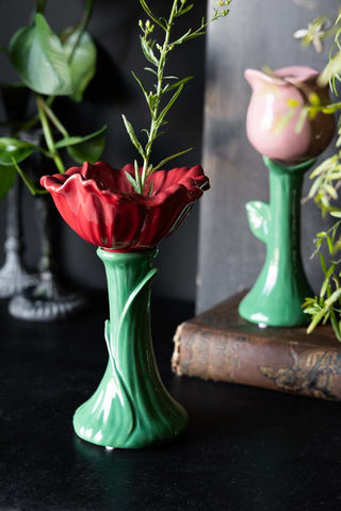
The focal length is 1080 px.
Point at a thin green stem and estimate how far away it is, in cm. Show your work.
Pixel: (49, 135)
Opposite edges: (36, 97), (61, 172)
Span in pixels = sqrt((61 - 36)^2 + (172 - 97)^2) = 79 px
Real span ≈ 8.0 cm
Depth = focal length * real span / span in pixels = 1080 * 8.0 / 79 = 109.4 cm
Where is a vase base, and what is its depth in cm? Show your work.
Pixel: (131, 432)
Opposite edges: (75, 430), (187, 424)
Span in pixels = sqrt((187 - 75)^2 + (430 - 424)^2) = 112 px
Real span ≈ 8.3 cm
Depth = focal length * real span / span in pixels = 1080 * 8.3 / 112 = 80.0 cm
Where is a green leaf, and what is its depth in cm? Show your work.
Pixel: (41, 59)
Opposite edges: (25, 27), (58, 95)
Span in pixels = sqrt((58 - 25)^2 + (95 - 27)^2) = 76 px
Real span ≈ 7.4 cm
Depth = focal length * real span / span in pixels = 1080 * 7.4 / 76 = 105.2 cm
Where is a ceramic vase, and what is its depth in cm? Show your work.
Pixel: (283, 187)
Opposite edges: (275, 326), (292, 66)
Span in pixels = sqrt((292 - 275)^2 + (326 - 66)^2) = 261 px
Real span ≈ 22.4 cm
Depth = focal length * real span / span in pixels = 1080 * 22.4 / 261 = 92.7 cm
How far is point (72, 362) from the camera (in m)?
0.982
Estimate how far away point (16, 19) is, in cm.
125.5
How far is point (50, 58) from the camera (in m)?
1.040
